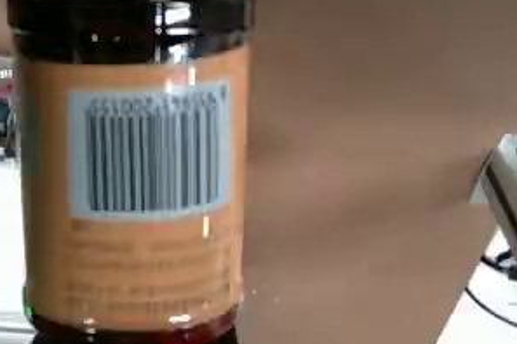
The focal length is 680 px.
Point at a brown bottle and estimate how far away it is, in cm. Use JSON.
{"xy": [129, 72], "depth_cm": 10.7}
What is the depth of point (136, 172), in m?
0.11
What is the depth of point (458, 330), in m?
0.68
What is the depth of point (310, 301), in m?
0.65
